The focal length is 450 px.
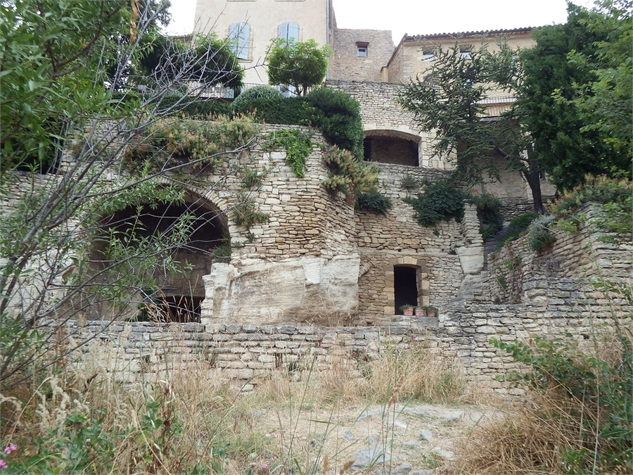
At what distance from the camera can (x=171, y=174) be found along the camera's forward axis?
8.62 metres

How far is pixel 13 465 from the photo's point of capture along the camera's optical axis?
2096 mm

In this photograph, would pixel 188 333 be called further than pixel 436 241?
No

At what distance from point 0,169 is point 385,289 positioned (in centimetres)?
1011

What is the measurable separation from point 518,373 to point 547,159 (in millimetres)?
8846

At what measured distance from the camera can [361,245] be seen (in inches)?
478

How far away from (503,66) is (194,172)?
9.65 m

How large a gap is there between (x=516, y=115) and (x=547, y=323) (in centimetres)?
723

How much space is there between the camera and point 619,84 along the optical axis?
15.3ft

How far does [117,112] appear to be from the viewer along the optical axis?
9.18ft

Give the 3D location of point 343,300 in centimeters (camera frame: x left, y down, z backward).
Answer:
(-57, 132, -938)

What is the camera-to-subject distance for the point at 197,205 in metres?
10.4

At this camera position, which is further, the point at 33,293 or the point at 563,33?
the point at 563,33

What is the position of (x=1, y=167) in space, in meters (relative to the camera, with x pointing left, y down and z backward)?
(1.85, -0.41, -2.64)

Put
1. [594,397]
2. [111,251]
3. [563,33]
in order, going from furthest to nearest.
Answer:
[563,33], [111,251], [594,397]

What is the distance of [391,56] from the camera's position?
2261 cm

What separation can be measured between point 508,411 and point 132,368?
4.37 metres

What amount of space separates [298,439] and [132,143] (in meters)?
2.45

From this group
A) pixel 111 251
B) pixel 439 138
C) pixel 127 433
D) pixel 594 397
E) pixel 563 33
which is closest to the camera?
pixel 127 433

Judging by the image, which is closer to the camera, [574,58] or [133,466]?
[133,466]

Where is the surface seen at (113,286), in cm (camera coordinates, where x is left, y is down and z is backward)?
(153, 37, -339)

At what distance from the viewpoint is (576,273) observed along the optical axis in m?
8.41

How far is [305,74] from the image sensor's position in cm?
1323
